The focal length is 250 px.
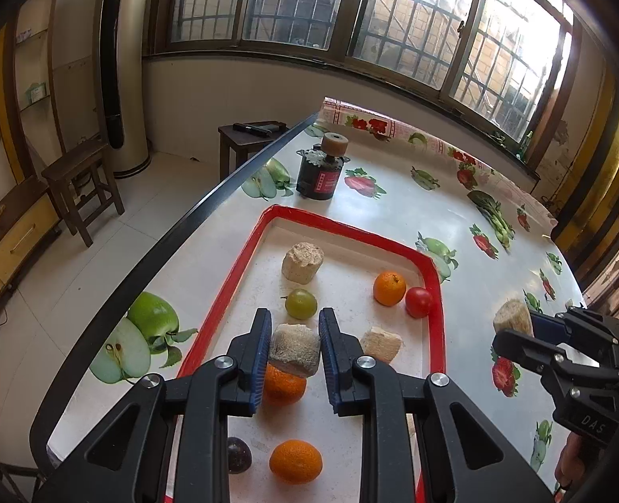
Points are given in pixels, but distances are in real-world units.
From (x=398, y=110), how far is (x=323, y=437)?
53.36 inches

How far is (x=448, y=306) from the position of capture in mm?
265

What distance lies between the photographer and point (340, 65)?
1.026m

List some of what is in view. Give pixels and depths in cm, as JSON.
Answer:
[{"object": "red-rimmed white tray", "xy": [266, 226], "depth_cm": 26.3}, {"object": "orange", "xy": [284, 383], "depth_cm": 14.5}, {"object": "loofah chunk", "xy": [295, 351], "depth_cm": 10.3}, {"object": "dark plum", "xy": [239, 455], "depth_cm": 11.1}, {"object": "green grape-like fruit", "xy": [301, 304], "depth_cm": 20.0}]

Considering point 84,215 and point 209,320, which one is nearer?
point 209,320

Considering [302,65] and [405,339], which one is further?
[302,65]

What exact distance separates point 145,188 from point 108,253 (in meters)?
0.588

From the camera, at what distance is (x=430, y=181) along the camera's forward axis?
0.496 metres

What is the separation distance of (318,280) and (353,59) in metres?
1.362

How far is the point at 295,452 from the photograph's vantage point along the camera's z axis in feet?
0.383

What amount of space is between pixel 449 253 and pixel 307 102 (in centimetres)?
119.7

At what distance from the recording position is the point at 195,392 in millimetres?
61

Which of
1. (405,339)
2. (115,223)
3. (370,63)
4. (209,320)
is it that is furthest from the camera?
(115,223)

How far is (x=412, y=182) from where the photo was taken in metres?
0.458

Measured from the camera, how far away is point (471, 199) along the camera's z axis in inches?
19.77

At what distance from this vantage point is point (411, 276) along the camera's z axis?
0.276m

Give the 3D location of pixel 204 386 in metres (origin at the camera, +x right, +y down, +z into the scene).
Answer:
(-0.032, 0.043, 0.064)

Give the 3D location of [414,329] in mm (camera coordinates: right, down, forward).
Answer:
(110, 81, 231)
